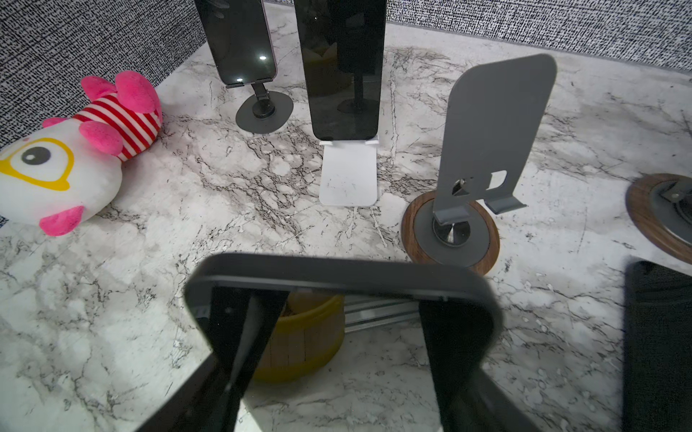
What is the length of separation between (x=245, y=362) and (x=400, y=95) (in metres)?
0.359

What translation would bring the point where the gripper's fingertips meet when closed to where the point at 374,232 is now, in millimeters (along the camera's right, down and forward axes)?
(42, -25, 164)

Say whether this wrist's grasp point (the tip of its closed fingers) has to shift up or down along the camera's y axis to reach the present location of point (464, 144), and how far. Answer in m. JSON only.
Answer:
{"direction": "up", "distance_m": 0.090}

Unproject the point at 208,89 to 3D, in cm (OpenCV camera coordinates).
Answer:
(-20.8, -18.0, 39.6)

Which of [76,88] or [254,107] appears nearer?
[254,107]

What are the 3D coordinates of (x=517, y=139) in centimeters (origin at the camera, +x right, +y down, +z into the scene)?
(12.5, -4.4, 16.7)

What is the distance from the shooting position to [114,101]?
11.48 inches

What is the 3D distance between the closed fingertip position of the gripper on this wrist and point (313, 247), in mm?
163

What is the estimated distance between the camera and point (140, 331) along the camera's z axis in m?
0.233

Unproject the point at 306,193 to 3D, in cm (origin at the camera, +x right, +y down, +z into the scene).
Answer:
(-3.5, -1.5, 28.8)

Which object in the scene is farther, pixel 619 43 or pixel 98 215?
pixel 619 43

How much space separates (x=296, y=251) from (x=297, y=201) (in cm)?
5.8

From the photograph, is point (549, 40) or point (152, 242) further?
point (549, 40)

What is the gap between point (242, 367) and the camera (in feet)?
0.242

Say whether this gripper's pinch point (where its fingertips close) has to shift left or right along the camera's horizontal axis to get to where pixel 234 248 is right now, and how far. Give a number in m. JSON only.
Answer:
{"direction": "left", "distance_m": 0.110}

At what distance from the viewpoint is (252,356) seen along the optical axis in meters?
0.071

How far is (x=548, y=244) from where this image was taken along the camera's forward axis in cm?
23.6

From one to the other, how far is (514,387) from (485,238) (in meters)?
0.114

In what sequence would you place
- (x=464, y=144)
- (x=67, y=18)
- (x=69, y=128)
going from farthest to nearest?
1. (x=67, y=18)
2. (x=69, y=128)
3. (x=464, y=144)

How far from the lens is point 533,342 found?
7.91 inches

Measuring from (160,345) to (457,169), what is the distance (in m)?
0.295

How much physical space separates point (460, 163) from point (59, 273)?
1.379 ft

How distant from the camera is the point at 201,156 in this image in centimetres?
33.0

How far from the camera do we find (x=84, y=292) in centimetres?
25.6

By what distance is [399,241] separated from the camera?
0.251 m

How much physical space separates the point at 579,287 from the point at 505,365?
0.323 feet

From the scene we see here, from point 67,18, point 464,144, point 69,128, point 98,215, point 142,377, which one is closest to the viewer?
point 464,144
